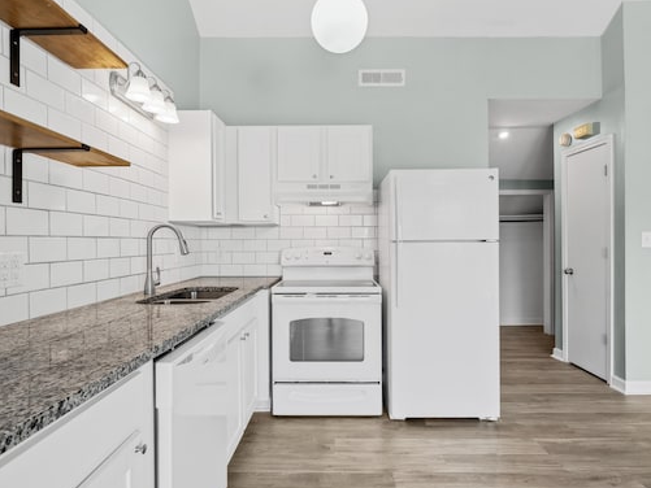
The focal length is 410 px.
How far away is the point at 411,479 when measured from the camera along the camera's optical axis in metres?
2.09

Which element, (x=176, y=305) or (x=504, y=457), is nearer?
(x=176, y=305)

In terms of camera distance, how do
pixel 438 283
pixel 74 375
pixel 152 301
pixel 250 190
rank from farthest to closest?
pixel 250 190
pixel 438 283
pixel 152 301
pixel 74 375

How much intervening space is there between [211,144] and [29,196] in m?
1.50

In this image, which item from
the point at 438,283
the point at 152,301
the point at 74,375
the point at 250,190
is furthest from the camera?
the point at 250,190

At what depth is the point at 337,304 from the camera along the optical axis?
281 cm

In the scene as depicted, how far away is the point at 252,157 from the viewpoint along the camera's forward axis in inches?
127

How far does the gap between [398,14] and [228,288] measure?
2.63 m

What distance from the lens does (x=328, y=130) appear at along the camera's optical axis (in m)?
3.19

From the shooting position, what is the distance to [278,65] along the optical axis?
11.7 feet

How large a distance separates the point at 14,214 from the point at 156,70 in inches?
63.7

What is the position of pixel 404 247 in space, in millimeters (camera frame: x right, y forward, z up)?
(535, 2728, -22)

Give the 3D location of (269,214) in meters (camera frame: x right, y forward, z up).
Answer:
(-0.44, 3.25, 0.23)

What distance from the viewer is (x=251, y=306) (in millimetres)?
2547

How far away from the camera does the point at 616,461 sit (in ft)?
7.30

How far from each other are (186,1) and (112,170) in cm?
190

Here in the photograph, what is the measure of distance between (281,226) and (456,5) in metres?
2.33

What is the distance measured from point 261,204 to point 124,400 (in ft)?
7.73

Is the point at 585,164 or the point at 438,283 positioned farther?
the point at 585,164

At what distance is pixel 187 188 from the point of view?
2.92 metres

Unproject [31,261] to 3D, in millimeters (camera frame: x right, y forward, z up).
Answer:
(-1129, 1577, -68)

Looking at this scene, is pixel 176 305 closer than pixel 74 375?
No

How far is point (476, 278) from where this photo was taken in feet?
8.92
